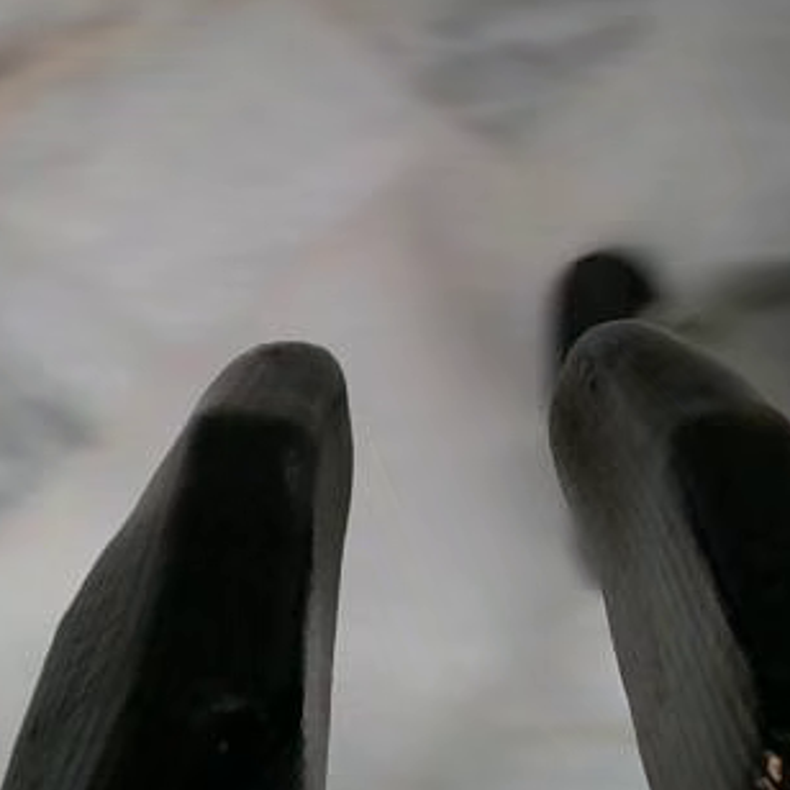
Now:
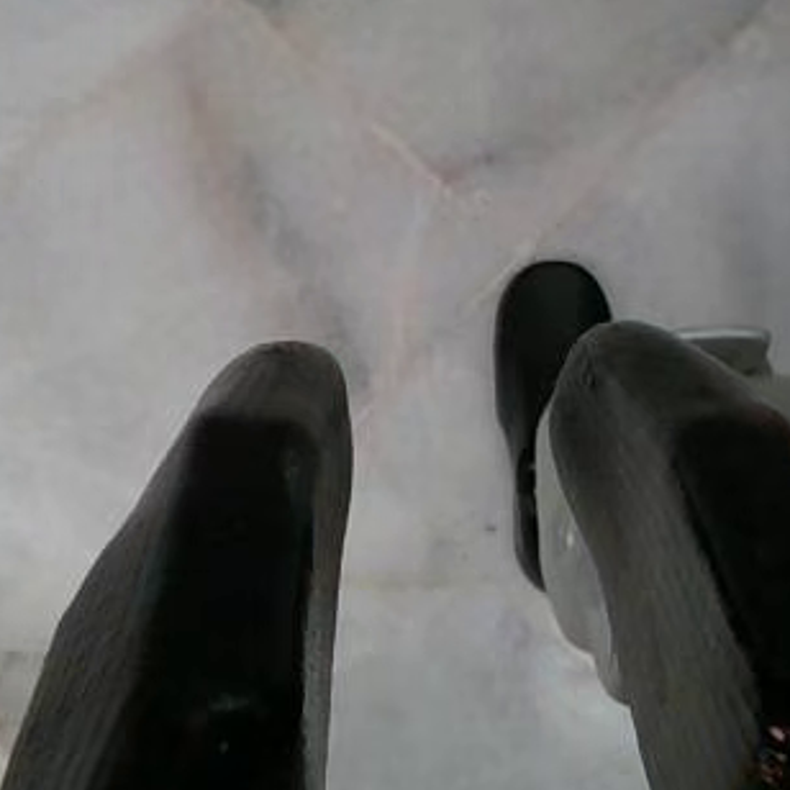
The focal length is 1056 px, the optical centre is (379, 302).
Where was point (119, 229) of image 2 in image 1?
[354, 375]
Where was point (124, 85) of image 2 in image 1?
[353, 229]
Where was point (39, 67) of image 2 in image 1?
[266, 213]
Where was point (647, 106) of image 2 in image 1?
out of view
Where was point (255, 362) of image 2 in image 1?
on the gripper
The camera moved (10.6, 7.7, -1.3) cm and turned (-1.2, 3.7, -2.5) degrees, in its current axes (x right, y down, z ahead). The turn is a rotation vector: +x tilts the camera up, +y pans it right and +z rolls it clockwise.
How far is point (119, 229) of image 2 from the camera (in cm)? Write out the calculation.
Same point in image 1: (354, 375)
Lens distortion: small
Without the rotation = (354, 375) rotated by (1.2, -3.7, 2.5) degrees = (283, 350)
Shift in x = 283 - 119 = 164 px
Pixels from centre = 283 - 379 = -96 px
Depth = (focal length * move right - pixels from centre * move ahead) / shift = (1056 * 10.6 - (-96) * (-1.3)) / 164 = (11193.6 - 124.8) / 164 = 11068.8 / 164 = 67.5 cm
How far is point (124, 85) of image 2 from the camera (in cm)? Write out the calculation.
Same point in image 1: (353, 229)
Lens distortion: small
Without the rotation = (353, 229) rotated by (1.2, -3.7, 2.5) degrees = (288, 204)
Shift in x = 288 - 124 = 164 px
Pixels from centre = 288 - 379 = -91 px
Depth = (focal length * move right - pixels from centre * move ahead) / shift = (1056 * 10.6 - (-91) * (-1.3)) / 164 = (11193.6 - 118.3) / 164 = 11075.3 / 164 = 67.5 cm
